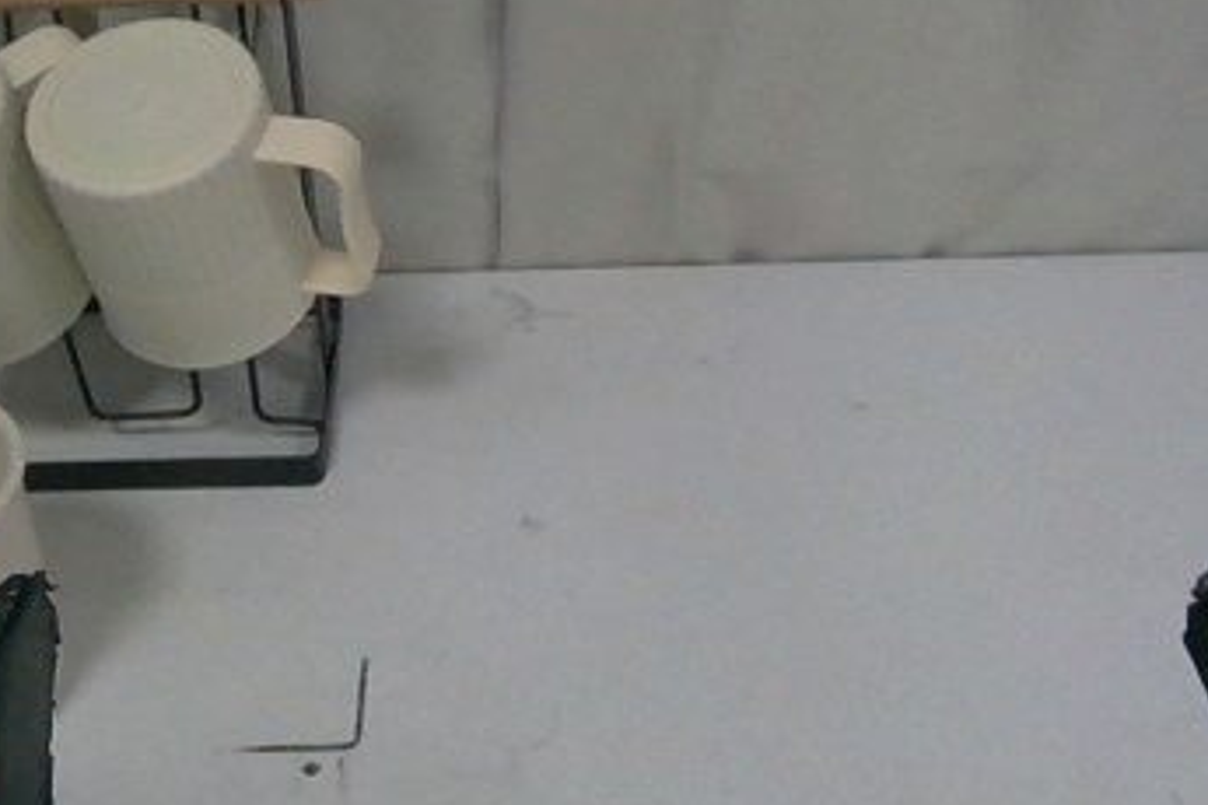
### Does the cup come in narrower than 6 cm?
no

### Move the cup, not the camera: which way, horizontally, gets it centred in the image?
right

